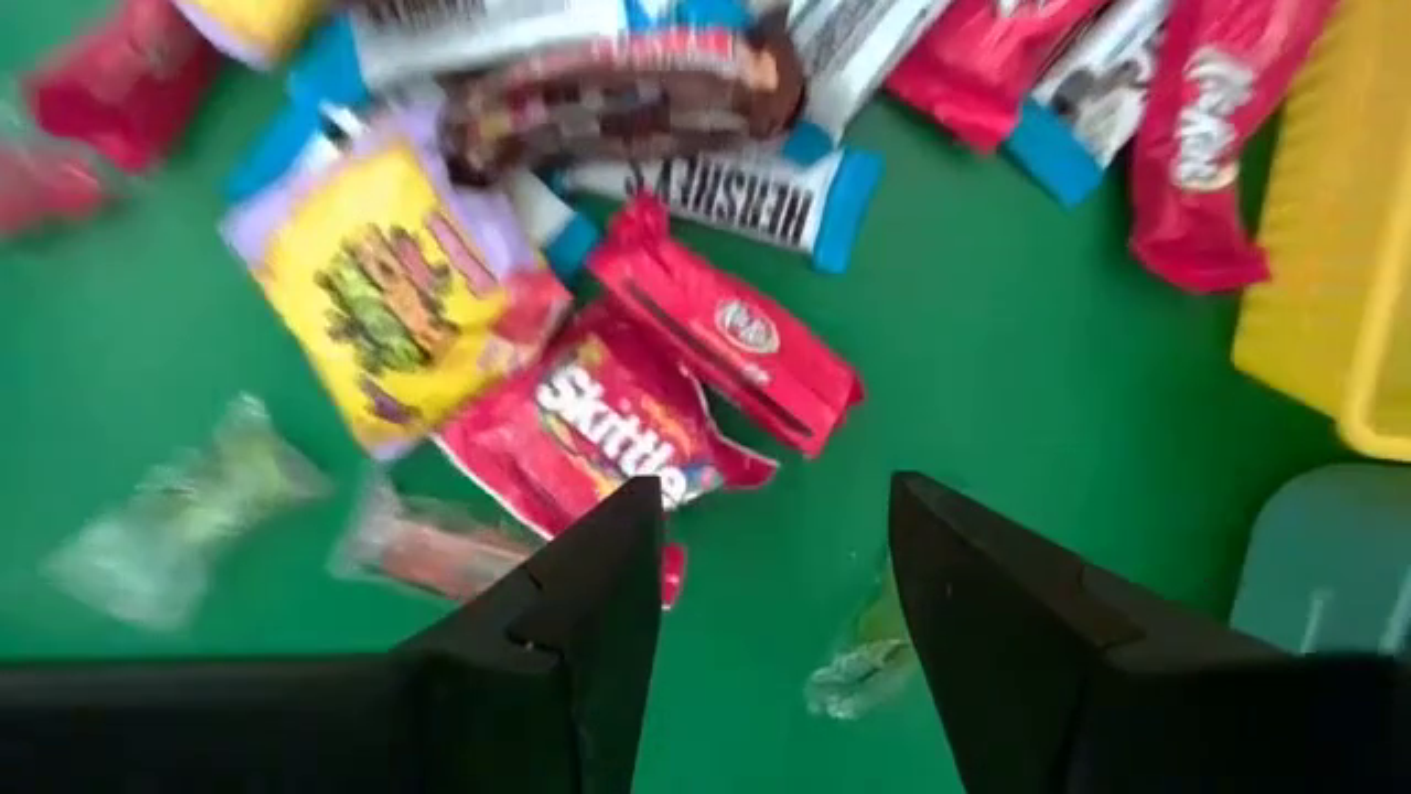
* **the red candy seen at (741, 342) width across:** 2.6cm.
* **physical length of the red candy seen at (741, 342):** 8.2cm.
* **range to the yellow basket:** 15.9cm.
